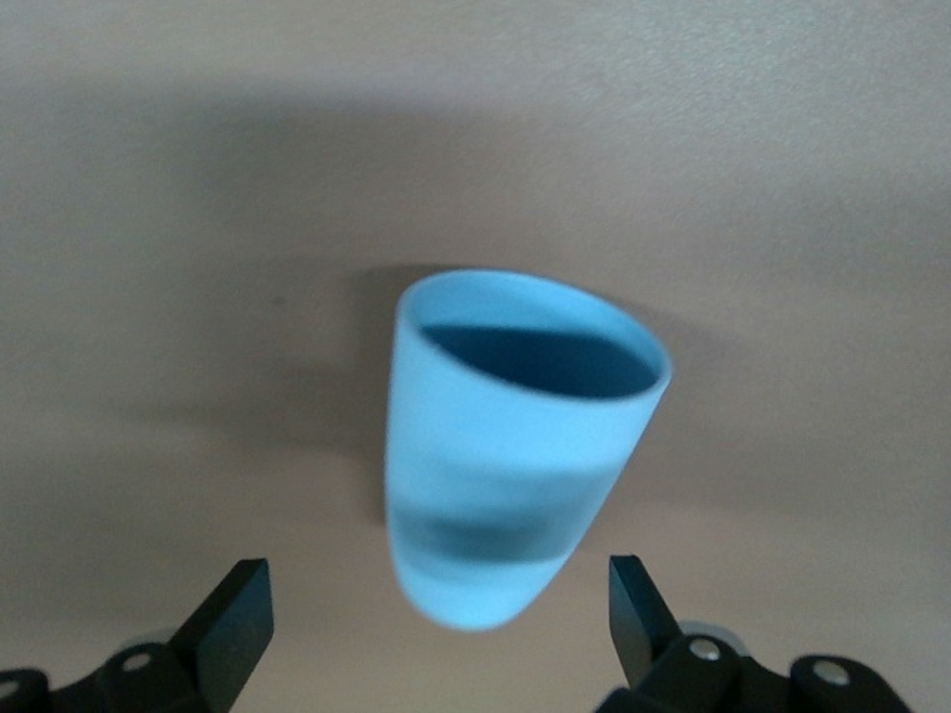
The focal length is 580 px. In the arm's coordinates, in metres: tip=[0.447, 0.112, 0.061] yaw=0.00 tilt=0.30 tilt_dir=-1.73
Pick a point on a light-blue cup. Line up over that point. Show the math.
Light-blue cup: at (507, 483)
Going straight down, the gripper lands at: (446, 531)
Offset right in the picture ≈ 0.018 m
Offset up in the picture ≈ 0.022 m
Picture right, in the arm's axes = (cos(yaw), sin(yaw)) = (cos(0.00), sin(0.00)) = (1.000, 0.000)
Picture up, in the arm's axes = (-sin(yaw), cos(yaw)) = (0.000, 1.000)
Move = offset right * picture right + offset up * picture up = 0.018 * (1.000, 0.000) + 0.022 * (0.000, 1.000) = (0.018, 0.022) m
Target = tip + move = (0.447, 0.112) + (0.018, 0.022) = (0.465, 0.134) m
Length of the move = sqrt(0.018^2 + 0.022^2) = 0.028 m
Already lined up (within 0.02 m)? 0.028 >= 0.02, so no
